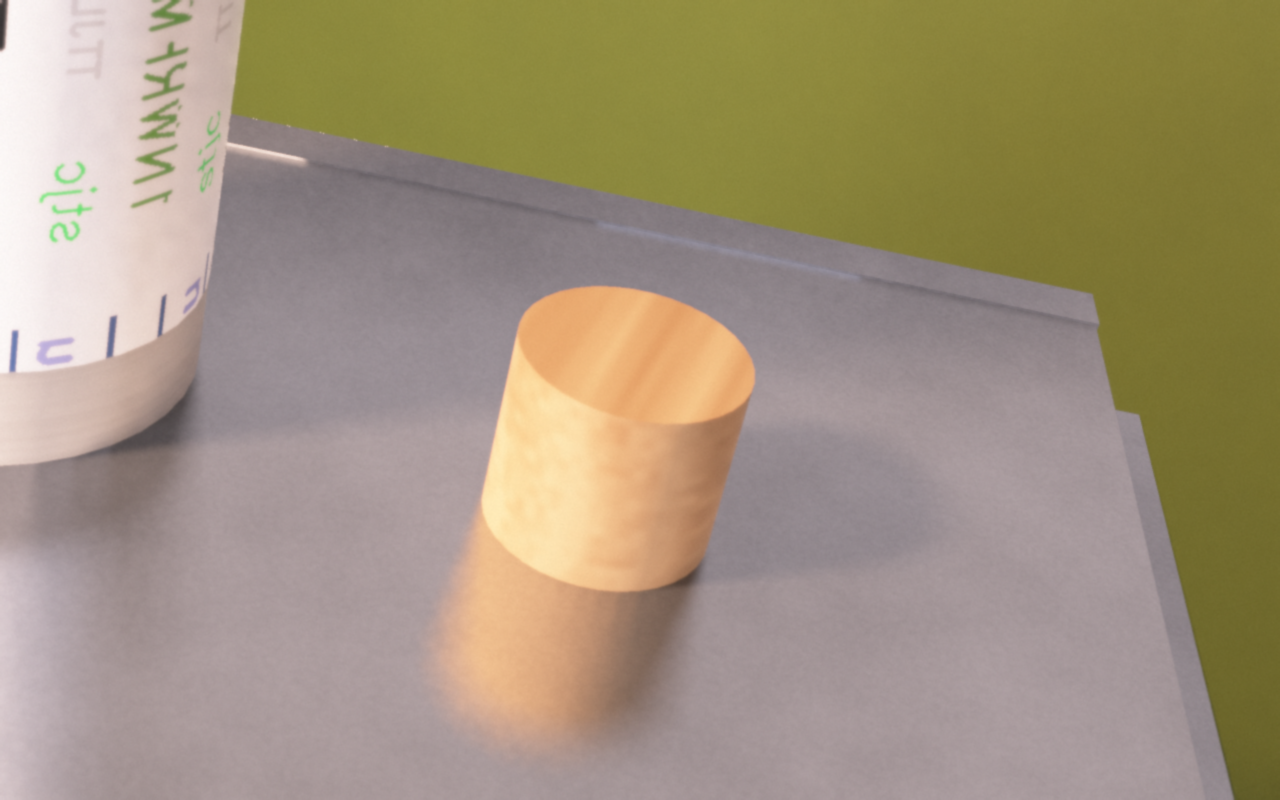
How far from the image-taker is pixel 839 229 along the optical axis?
3.027 ft

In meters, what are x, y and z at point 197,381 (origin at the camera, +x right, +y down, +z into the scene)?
(-0.063, -0.003, 0.329)

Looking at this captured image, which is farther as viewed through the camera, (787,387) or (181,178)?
(787,387)

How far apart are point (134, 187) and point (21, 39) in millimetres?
27

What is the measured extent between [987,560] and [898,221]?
0.585 metres

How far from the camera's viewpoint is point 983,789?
29.2 cm

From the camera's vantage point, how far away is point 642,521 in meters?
0.304

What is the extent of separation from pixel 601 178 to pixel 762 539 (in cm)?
64.8

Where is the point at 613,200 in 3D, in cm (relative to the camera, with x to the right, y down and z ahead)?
(-0.5, -3.4, 39.8)

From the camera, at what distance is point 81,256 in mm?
291

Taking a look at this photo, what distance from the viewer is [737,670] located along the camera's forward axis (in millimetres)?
301

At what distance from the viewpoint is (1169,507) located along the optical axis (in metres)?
0.908

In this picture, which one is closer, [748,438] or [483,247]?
[748,438]

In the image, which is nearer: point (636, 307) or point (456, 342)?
point (636, 307)

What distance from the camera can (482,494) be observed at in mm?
321

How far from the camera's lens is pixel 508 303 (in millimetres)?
364
